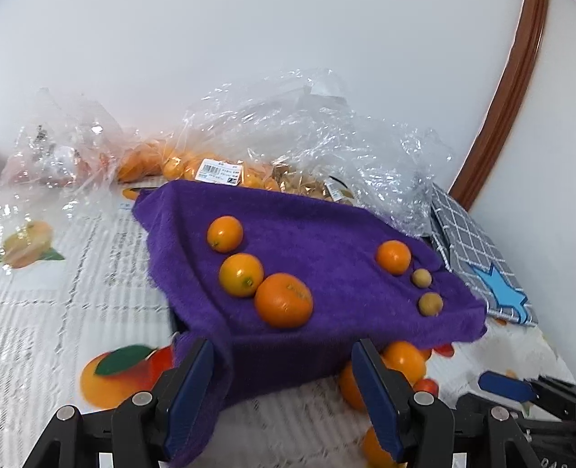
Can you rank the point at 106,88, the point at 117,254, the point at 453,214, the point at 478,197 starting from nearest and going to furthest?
the point at 117,254, the point at 106,88, the point at 453,214, the point at 478,197

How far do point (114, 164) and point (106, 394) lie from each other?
0.257 m

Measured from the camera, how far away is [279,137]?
42.4 centimetres

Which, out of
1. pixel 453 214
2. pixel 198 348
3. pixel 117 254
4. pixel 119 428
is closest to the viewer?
pixel 119 428

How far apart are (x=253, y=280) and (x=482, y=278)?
0.409 meters

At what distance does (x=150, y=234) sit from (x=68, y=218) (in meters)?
0.105

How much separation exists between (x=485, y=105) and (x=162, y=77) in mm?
748

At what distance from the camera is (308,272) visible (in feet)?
0.871

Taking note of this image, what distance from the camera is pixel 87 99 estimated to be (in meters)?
0.317

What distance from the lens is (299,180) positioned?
41.1cm

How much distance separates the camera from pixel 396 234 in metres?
0.378

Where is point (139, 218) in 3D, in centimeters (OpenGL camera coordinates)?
(-15.0, 1.9, -25.5)

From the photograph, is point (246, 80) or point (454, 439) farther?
point (246, 80)

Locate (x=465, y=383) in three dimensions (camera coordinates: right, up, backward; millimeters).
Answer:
(173, -136, -198)

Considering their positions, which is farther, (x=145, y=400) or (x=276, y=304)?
(x=276, y=304)

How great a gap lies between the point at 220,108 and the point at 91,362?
1.230 feet

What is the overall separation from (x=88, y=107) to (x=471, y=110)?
780 millimetres

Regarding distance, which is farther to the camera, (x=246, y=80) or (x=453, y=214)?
(x=453, y=214)

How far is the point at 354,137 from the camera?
41.5 centimetres

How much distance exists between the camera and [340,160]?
41.5 cm

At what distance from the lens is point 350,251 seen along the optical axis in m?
0.332

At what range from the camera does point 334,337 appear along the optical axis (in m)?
0.159

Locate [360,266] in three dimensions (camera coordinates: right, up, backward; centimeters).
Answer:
(8.3, -3.6, -30.9)
